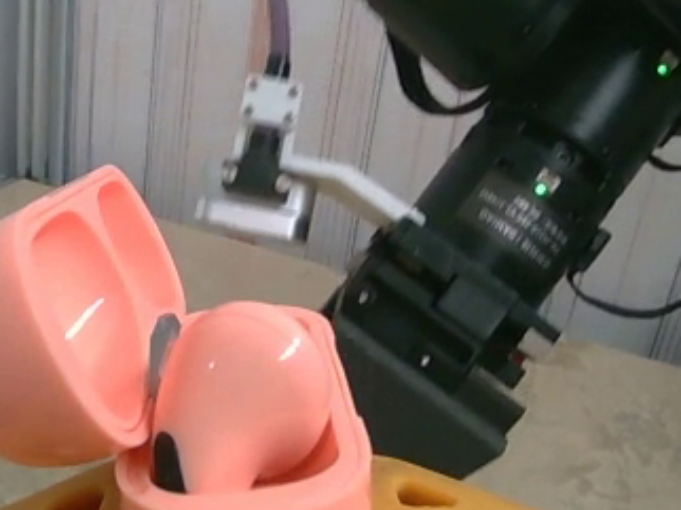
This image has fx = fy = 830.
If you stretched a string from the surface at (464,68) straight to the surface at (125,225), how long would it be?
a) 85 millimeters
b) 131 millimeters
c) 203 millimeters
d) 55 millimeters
c

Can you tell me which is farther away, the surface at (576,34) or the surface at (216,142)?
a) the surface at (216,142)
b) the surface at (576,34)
a

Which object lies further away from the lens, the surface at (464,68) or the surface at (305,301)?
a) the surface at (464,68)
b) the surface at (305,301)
b

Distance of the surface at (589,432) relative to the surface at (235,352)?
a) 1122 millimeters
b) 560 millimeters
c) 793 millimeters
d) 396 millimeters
b

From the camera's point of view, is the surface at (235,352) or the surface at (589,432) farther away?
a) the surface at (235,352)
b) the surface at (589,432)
b

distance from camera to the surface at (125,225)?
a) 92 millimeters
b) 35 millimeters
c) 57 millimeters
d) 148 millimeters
a

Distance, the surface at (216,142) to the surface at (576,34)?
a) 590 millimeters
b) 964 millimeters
a

